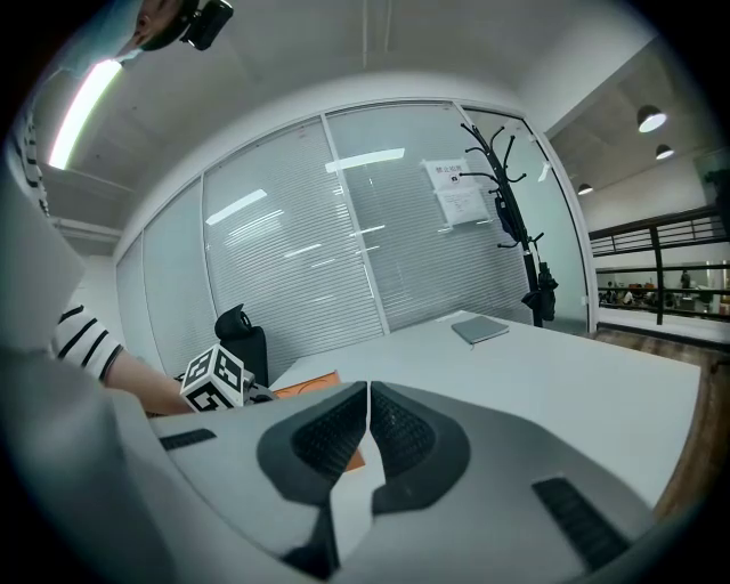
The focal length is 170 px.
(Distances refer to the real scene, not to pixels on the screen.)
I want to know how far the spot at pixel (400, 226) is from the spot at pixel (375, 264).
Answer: Approximately 27.3 cm.
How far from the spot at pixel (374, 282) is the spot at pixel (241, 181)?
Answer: It's about 123.6 cm.
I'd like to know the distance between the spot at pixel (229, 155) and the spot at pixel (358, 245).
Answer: Estimated: 139.4 cm.
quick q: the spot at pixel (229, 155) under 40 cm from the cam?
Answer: no
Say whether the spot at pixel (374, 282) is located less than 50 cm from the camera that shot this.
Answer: no
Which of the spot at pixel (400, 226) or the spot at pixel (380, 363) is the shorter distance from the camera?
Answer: The nearer one is the spot at pixel (380, 363).
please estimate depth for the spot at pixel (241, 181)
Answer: 97.4 cm or so.
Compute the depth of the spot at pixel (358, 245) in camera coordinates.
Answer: The spot at pixel (358, 245) sits about 96.6 cm away.
